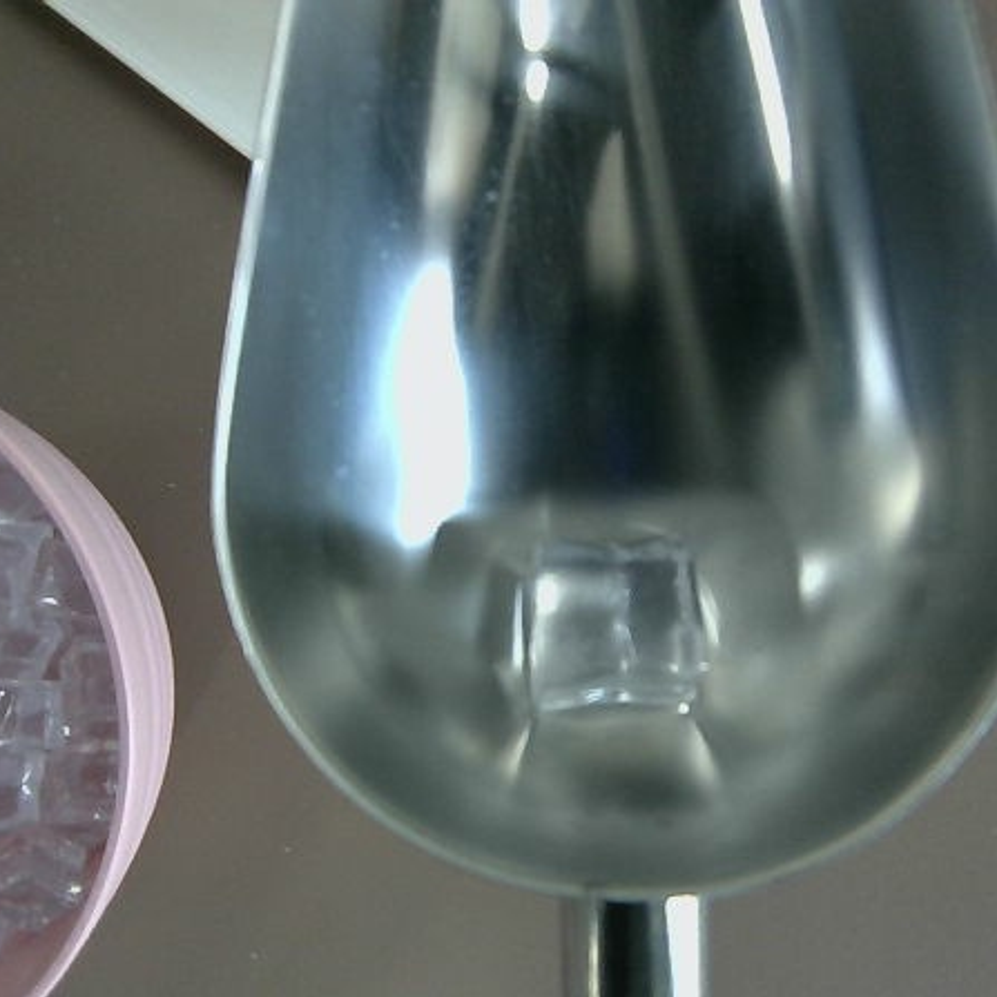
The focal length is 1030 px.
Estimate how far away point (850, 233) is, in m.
0.151
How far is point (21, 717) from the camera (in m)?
0.300
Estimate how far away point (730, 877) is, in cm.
12.1
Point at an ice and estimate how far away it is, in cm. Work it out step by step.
Pixel: (612, 623)
Edges: (518, 628), (701, 625)
Size in the image = sqrt((701 - 518)**2 + (628 - 625)**2) = 183 px
True size ~ 2.6 cm
Depth = focal length * true size / size in the image = 1030 * 2.6 / 183 = 14.6 cm
